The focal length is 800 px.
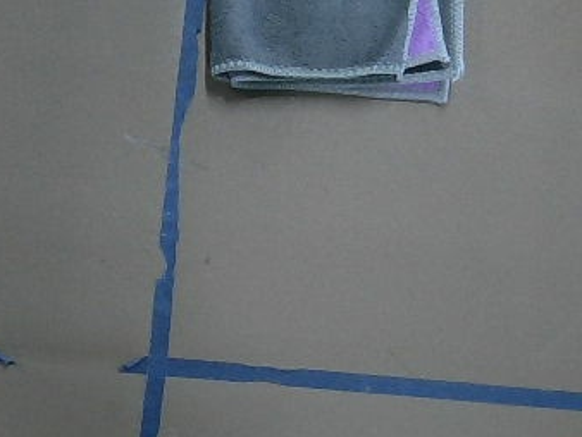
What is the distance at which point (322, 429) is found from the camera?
1.366 feet

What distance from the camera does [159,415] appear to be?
0.407 m

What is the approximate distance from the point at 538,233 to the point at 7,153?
0.938 ft

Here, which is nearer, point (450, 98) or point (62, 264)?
point (62, 264)

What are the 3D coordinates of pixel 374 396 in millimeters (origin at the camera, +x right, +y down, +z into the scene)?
(44, 95, 421)

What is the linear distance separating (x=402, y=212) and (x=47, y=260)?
7.46 inches

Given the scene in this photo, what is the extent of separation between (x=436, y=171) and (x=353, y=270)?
70 millimetres

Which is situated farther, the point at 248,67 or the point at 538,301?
the point at 538,301

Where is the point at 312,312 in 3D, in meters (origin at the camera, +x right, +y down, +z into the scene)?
(0.011, 0.050, 0.422)

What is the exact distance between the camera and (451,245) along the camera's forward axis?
434 millimetres

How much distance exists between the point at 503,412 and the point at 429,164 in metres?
0.139

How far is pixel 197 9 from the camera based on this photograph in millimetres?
429

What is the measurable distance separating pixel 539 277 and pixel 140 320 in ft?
0.709

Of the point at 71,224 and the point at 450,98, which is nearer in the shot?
the point at 71,224

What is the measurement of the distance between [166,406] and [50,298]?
8.2 centimetres

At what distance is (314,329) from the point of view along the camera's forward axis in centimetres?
42.1

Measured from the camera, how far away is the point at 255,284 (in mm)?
420

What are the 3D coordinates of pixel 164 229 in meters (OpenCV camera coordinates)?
(-0.067, 0.006, 0.417)

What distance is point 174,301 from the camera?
41.4cm

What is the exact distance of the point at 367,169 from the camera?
1.418 feet

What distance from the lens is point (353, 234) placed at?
42.8 centimetres
